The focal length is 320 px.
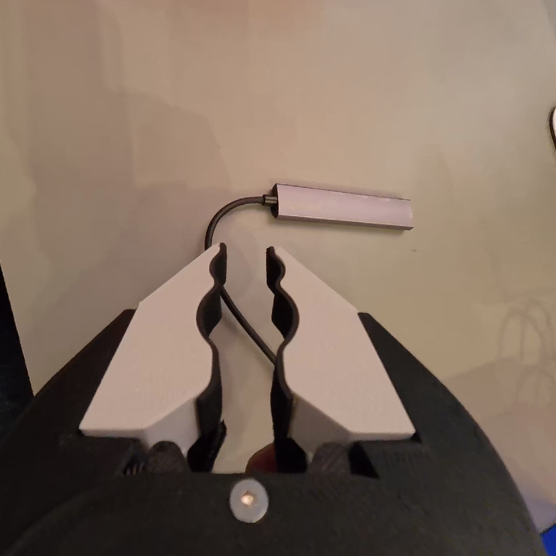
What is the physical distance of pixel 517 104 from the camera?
1.038 feet

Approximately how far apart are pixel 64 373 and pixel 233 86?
0.649 ft

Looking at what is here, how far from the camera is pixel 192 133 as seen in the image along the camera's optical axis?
7.44 inches

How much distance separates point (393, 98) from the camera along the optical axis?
258mm

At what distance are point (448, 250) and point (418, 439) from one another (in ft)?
0.730

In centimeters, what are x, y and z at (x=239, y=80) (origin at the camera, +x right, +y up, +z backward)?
(-2.7, 12.8, -20.7)

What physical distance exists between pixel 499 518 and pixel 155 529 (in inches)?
2.12

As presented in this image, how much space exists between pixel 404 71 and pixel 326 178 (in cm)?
12.5

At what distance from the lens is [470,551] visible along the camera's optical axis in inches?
1.86

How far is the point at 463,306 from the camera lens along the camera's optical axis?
10.04 inches

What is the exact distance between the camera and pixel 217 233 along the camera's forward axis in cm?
18.6

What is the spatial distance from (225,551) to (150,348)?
0.156 ft

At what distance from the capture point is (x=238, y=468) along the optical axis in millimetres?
172

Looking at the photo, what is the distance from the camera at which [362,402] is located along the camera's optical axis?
7.1 centimetres

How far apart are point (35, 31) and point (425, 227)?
272mm

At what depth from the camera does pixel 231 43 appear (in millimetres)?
208

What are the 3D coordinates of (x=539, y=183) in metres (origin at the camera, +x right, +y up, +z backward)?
(0.230, 0.084, -0.313)

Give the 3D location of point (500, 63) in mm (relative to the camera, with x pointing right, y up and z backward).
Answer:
(199, 195, -316)
